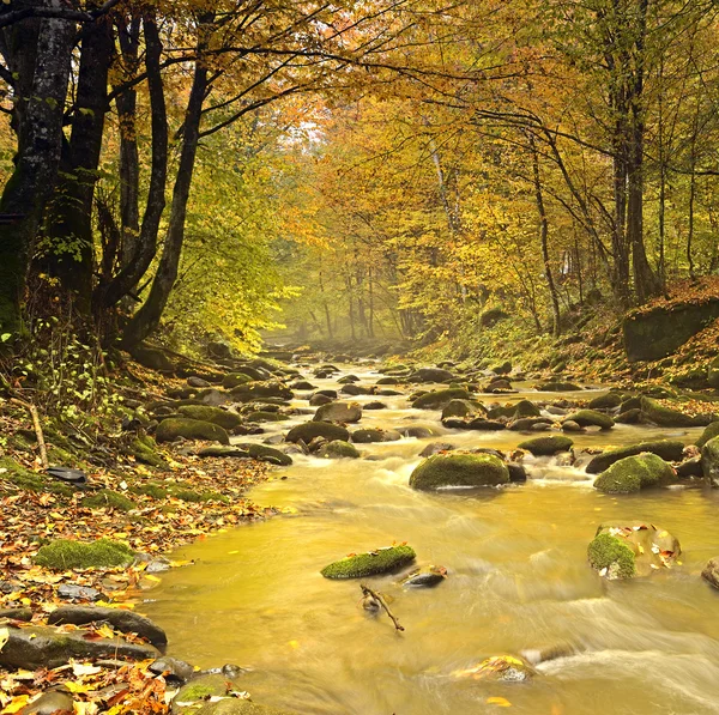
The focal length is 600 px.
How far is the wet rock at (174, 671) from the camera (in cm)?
335.0
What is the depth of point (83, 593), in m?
4.180
